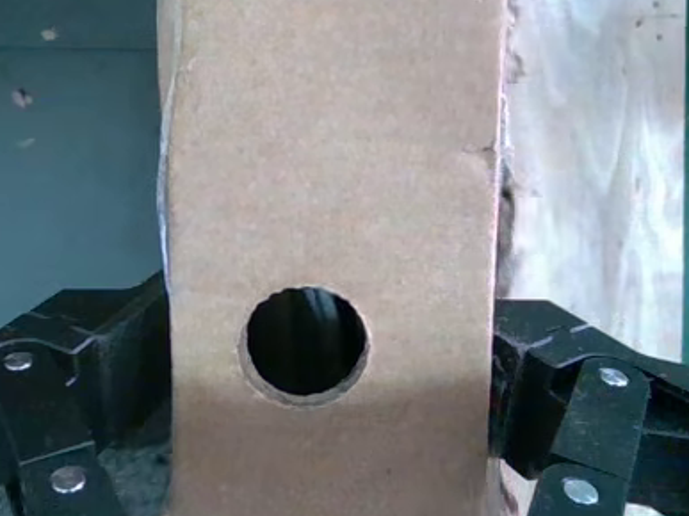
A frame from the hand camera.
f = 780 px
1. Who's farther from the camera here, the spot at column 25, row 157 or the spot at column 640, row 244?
The spot at column 640, row 244
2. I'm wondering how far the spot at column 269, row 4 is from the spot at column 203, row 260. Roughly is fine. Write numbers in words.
Four centimetres
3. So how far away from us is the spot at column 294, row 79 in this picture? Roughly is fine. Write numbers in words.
Twelve centimetres
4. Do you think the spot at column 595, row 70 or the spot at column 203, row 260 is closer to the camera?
The spot at column 203, row 260
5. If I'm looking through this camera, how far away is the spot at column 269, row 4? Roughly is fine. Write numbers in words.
Eleven centimetres
